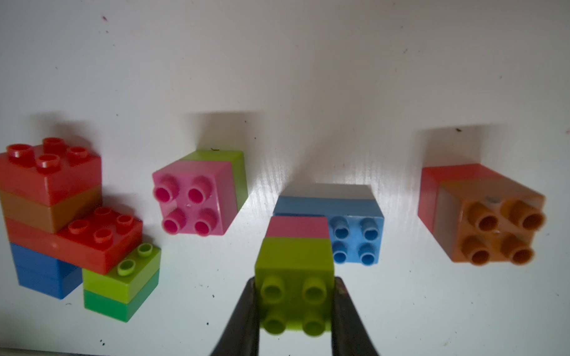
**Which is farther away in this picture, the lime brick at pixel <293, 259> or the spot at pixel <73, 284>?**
The spot at pixel <73, 284>, it's more distant.

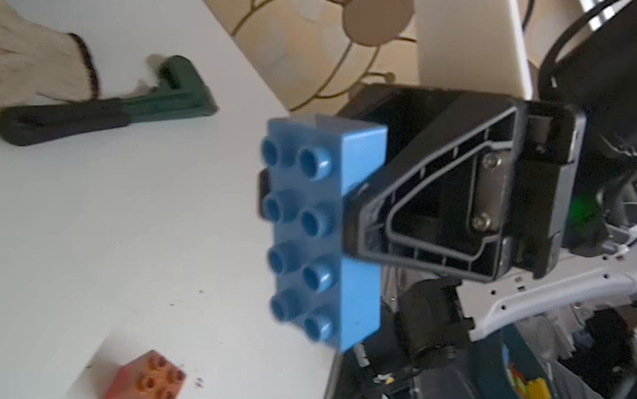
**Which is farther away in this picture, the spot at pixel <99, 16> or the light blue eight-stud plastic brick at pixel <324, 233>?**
The spot at pixel <99, 16>, it's more distant.

